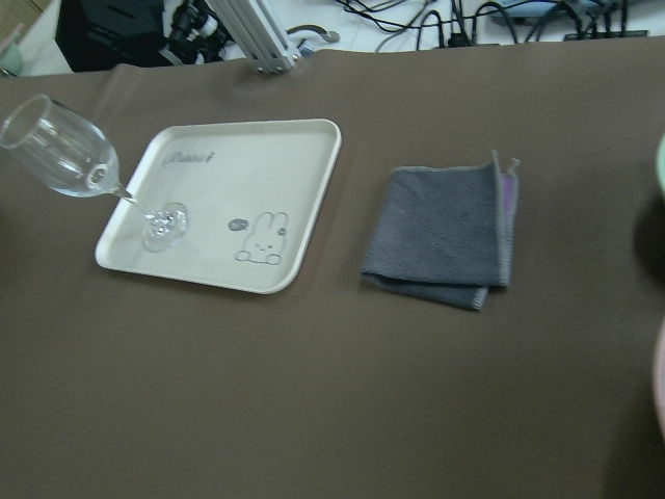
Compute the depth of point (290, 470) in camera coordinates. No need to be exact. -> 0.40m
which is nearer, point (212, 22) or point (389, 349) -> point (389, 349)
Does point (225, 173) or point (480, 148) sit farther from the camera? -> point (225, 173)
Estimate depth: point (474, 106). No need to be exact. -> 0.50m
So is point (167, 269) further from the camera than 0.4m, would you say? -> yes
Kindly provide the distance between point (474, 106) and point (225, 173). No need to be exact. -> 0.31m
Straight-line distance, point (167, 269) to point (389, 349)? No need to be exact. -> 0.29m
